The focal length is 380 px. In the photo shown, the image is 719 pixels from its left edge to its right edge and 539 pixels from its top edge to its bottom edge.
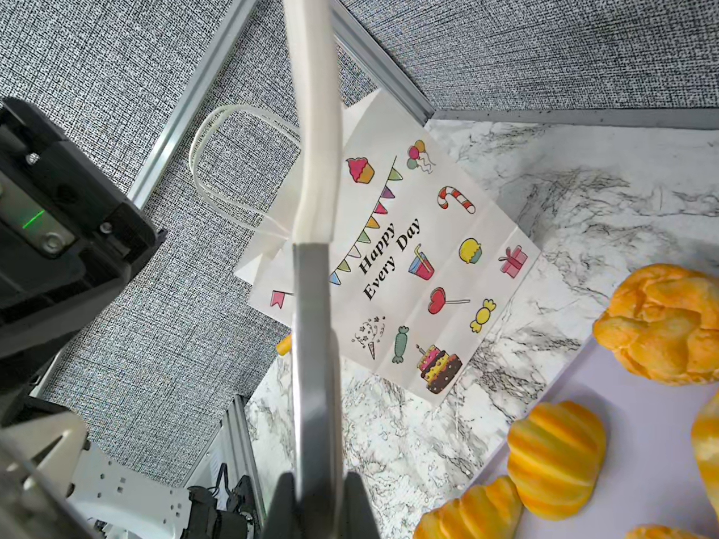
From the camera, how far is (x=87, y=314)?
11.4 cm

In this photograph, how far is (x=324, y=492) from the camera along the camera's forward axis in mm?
75

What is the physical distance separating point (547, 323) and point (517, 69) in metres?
0.35

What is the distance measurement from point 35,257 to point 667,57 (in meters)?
0.54

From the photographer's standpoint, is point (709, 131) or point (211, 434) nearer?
point (709, 131)

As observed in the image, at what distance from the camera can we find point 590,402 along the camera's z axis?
0.35 meters

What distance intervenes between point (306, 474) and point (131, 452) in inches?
38.99

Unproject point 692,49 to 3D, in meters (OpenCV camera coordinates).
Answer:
(0.307, -0.191, 0.391)

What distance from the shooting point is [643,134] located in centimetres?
44.0

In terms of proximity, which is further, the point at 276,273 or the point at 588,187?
the point at 588,187

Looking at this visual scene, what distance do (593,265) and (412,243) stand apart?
18.9 cm

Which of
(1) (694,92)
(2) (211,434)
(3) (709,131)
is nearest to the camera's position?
(3) (709,131)

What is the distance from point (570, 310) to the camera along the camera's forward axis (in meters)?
0.41

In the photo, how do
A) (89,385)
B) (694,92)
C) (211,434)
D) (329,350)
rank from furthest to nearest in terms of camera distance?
(211,434) → (89,385) → (694,92) → (329,350)

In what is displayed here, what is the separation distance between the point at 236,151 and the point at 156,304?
335mm

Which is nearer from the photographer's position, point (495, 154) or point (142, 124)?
point (495, 154)

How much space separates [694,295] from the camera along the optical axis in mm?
295

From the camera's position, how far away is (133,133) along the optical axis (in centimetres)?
64.2

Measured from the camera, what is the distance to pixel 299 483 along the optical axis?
0.246 feet

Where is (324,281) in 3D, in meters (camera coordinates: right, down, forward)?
(-0.008, 0.002, 0.077)

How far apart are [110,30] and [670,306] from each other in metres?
0.79

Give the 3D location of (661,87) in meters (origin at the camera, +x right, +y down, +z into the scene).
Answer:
(0.318, -0.181, 0.442)

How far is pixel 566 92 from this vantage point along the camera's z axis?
0.54 meters
